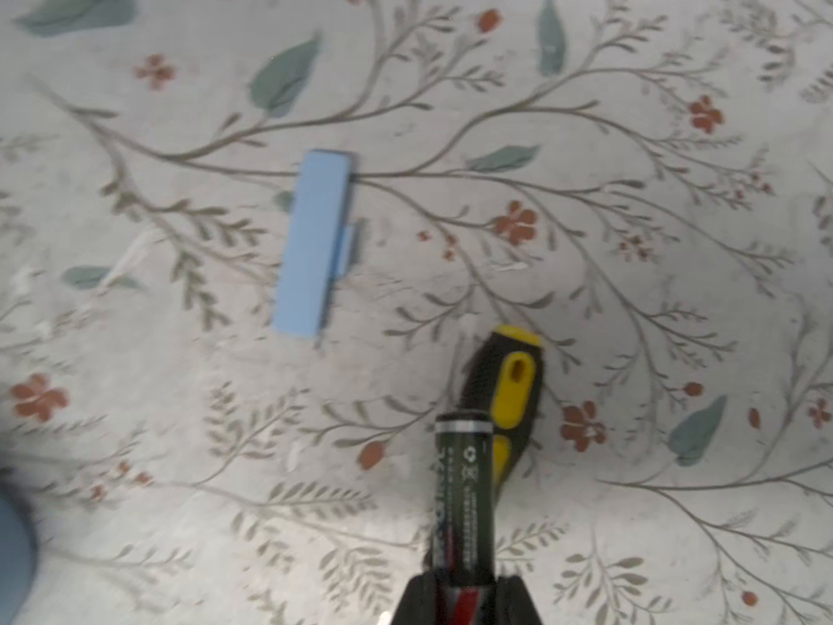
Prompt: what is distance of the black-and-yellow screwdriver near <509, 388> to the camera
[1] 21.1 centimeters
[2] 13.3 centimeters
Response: [2]

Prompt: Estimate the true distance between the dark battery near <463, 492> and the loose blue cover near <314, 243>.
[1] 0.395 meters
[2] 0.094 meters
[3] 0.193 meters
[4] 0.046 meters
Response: [2]

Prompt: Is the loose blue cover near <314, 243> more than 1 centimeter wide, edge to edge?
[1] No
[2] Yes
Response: [2]

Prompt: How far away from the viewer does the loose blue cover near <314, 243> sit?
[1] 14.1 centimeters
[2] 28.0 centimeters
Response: [1]

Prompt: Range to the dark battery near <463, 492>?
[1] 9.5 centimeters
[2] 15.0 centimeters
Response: [1]

